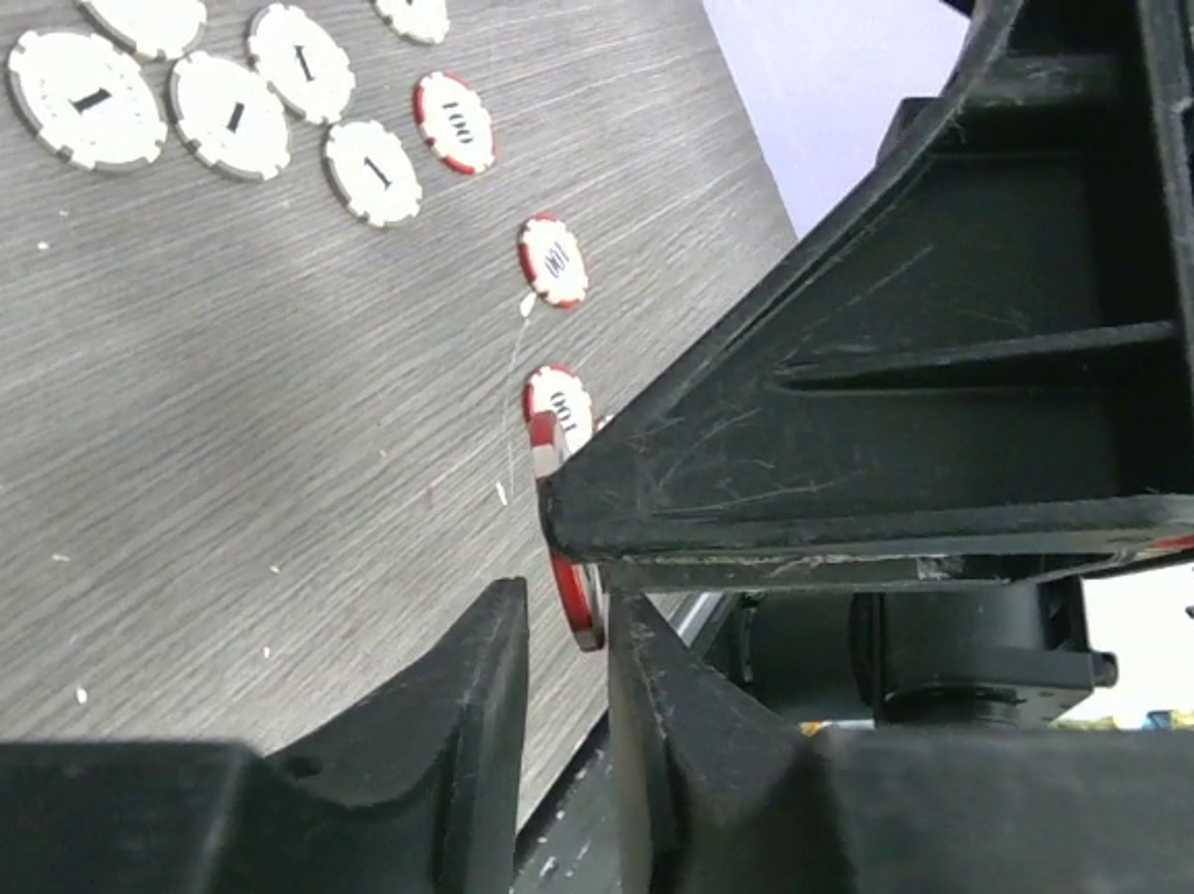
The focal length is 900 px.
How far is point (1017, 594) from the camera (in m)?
0.332
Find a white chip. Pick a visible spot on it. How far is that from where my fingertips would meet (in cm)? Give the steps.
Where the fingertips would meet: at (559, 609), depth ≈ 14.9 cm
White chip: at (83, 94), depth ≈ 23.7 cm
Ahead = object depth − fingertip depth = 23.7 − 14.9 = 8.8 cm
Right of the fingertips ≈ -12.9 cm
Down from the fingertips ≈ -12.6 cm
Distance = √(ahead² + right² + down²) = √(8.8² + (-12.9)² + (-12.6)²) = 20.1 cm
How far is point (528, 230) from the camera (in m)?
0.372
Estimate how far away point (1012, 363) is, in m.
0.111
